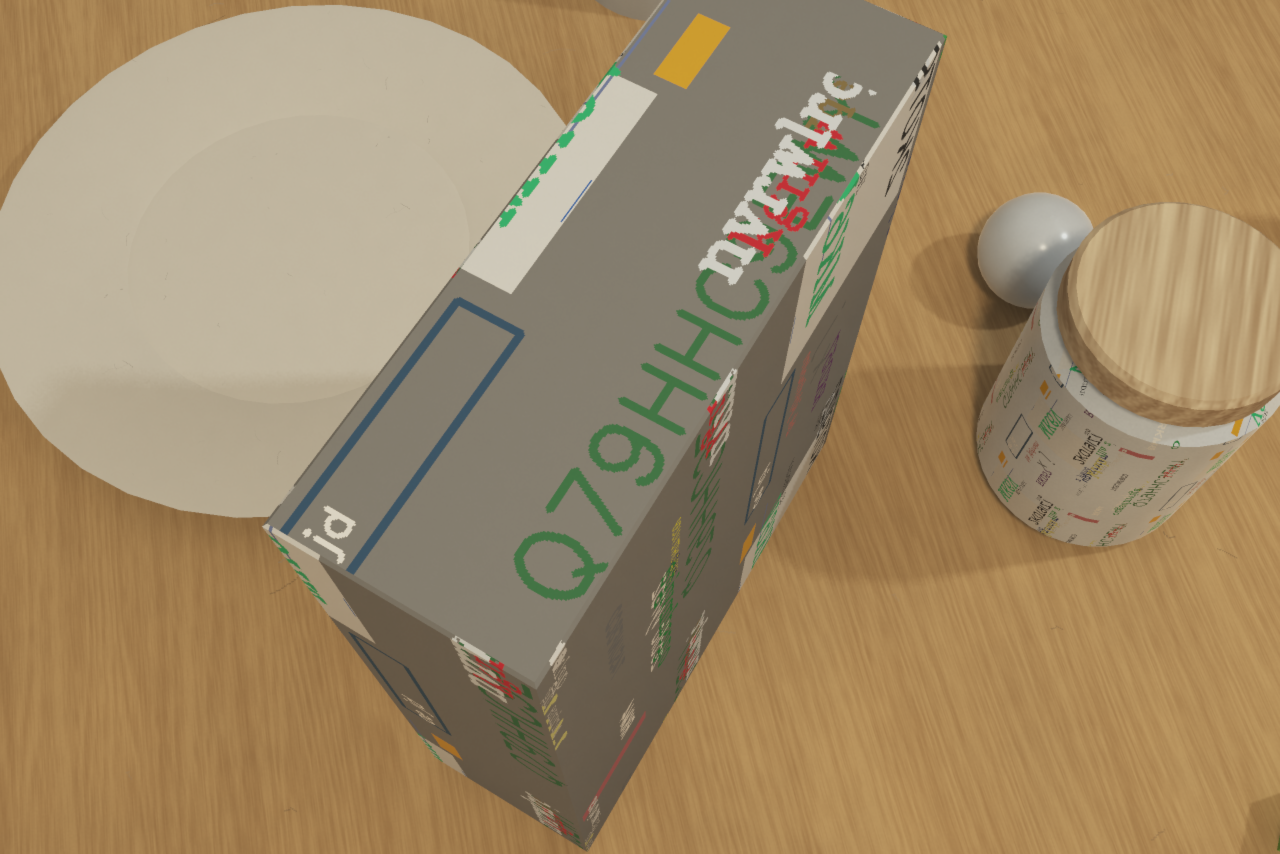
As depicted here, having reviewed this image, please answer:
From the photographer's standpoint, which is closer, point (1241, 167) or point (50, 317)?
point (50, 317)

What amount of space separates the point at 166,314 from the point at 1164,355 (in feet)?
1.157

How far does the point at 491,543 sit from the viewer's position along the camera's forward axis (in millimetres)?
231

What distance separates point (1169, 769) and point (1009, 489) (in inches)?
4.08

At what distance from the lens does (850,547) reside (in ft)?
1.499

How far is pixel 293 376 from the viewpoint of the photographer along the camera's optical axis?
0.482 meters

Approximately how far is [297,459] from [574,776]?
19.8 cm

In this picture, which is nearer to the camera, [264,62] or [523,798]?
[523,798]

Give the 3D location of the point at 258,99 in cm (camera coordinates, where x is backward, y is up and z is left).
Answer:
(-53.3, 13.5, 15.7)

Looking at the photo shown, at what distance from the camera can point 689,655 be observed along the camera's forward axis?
406 millimetres

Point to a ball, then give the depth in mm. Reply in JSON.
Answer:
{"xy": [1029, 244], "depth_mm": 464}

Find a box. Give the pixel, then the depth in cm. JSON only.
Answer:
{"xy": [617, 396], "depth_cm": 24.4}

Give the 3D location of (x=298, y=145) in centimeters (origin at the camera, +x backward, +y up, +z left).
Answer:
(-52.7, 11.4, 13.9)

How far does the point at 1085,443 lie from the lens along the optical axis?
393mm

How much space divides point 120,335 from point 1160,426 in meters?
0.364

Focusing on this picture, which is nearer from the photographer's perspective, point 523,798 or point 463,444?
point 463,444

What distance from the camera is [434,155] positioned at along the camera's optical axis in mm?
524

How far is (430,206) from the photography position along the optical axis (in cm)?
51.4

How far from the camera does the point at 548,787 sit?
0.326 metres
